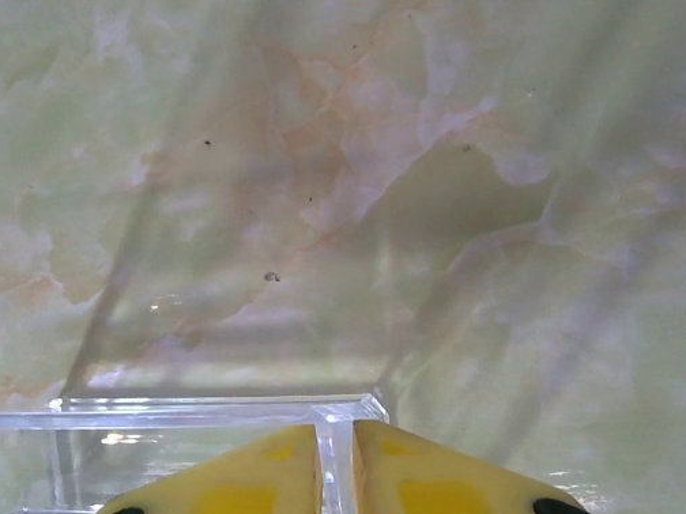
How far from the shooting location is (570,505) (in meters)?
0.07

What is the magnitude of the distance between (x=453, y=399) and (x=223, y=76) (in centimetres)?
10.7

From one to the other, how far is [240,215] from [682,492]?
0.13 metres

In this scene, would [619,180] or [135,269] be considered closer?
[619,180]

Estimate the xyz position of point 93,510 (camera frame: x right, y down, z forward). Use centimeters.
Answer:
(-7.8, 7.9, 16.4)

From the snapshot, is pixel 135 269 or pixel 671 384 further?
pixel 135 269

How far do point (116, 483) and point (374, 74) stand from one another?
143 millimetres

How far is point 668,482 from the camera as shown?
0.442 feet

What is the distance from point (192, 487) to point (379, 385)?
0.08 meters

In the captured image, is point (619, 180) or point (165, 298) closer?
point (619, 180)

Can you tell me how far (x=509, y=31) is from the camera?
0.13 meters

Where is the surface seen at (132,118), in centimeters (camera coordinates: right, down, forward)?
(-6.1, -4.0, 15.0)

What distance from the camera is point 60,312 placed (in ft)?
0.53

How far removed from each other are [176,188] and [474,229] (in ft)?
0.27

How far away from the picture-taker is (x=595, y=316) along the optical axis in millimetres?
134

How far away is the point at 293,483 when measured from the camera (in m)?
0.07

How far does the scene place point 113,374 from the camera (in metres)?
0.16

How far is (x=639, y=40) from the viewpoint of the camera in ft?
0.41

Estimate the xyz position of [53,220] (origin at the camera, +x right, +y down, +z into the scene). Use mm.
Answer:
(-88, -11, 157)

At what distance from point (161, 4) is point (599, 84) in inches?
4.66

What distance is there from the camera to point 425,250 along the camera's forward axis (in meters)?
0.14
